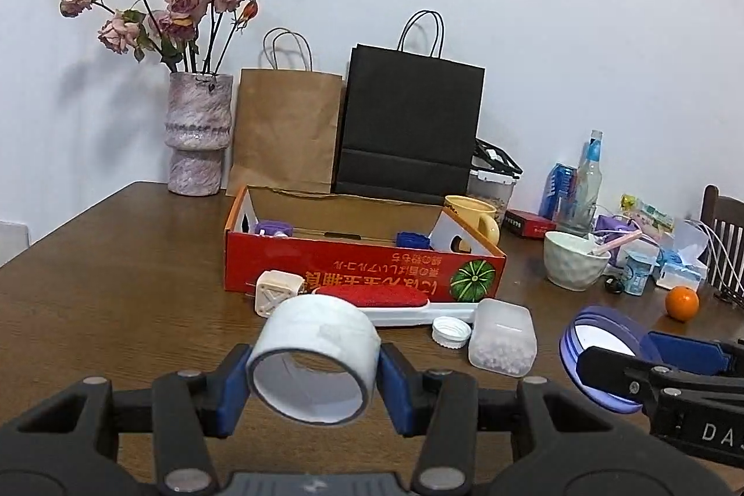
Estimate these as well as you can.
To pick up the tape roll, how wide is it across? Give it in inches.
approx. 1.5 in

Range to the black bag at pixel 407,125? Give it in inches.
approx. 30.2 in

Say which is more distant from the camera: the tape roll or the cardboard box at pixel 326,224.
the cardboard box

How much distance lies between the black bag at pixel 407,125 and the cardboard box at pixel 326,224, point to point? Give it in inches.
approx. 10.1 in

